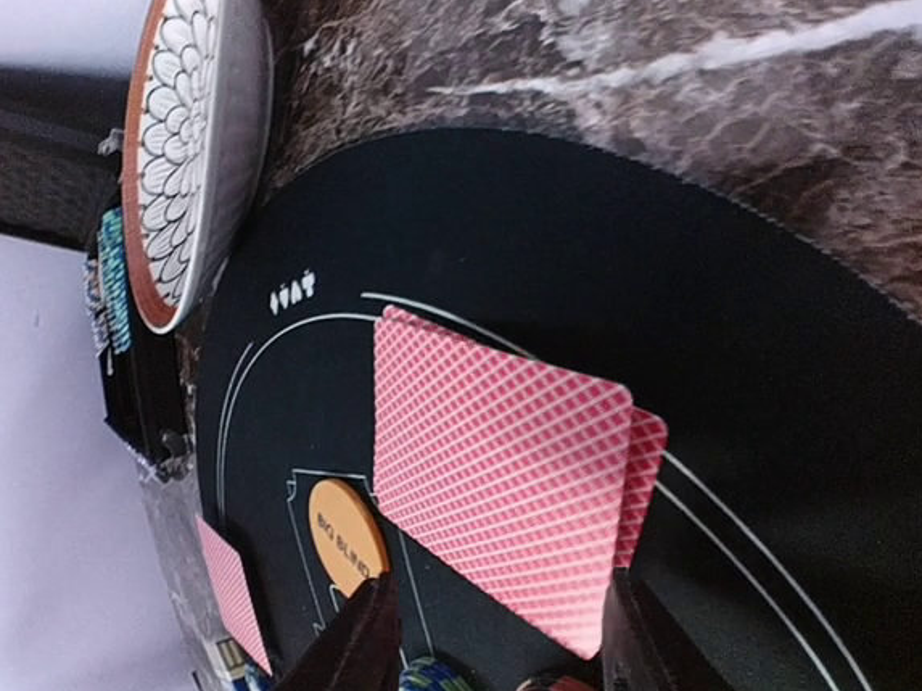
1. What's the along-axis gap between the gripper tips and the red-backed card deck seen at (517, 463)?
Roughly 1.4 inches
